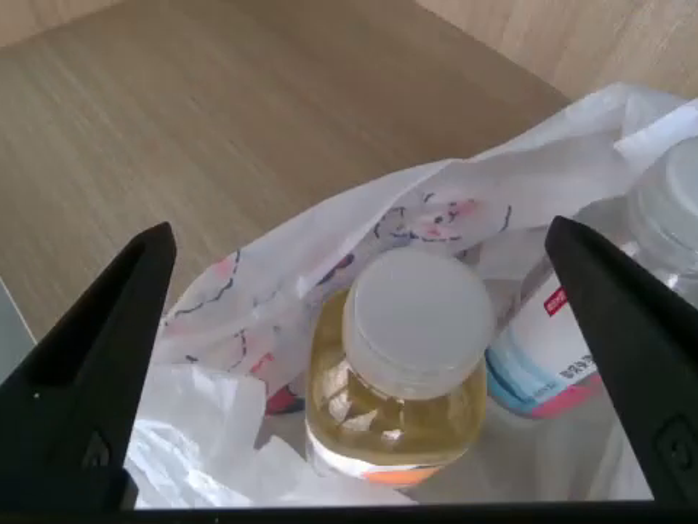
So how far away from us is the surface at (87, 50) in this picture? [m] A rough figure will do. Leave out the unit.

0.45

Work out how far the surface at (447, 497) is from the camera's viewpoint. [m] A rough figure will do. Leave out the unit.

0.25

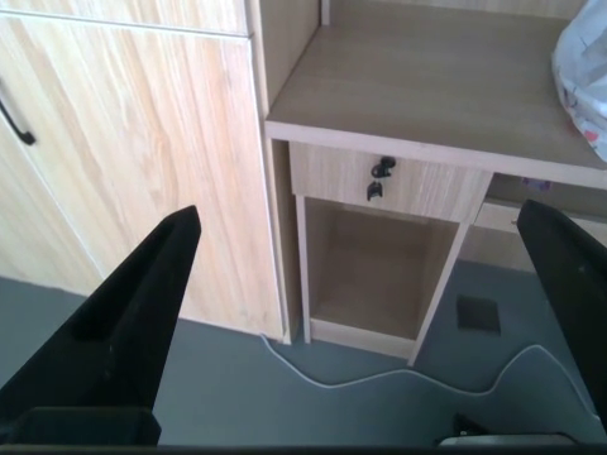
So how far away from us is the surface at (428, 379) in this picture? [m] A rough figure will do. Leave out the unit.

1.03

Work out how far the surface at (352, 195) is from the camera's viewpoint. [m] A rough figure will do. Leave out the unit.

0.65

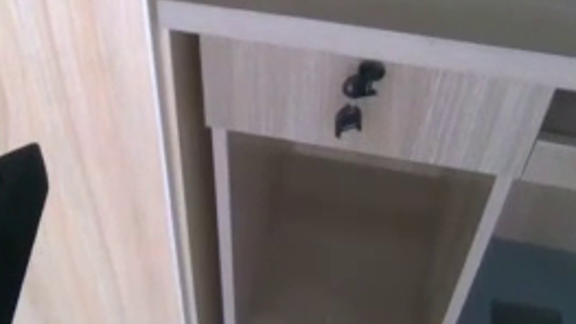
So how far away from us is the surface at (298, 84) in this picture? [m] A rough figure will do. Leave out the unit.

0.62

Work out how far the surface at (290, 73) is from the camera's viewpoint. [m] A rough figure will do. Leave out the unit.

0.62

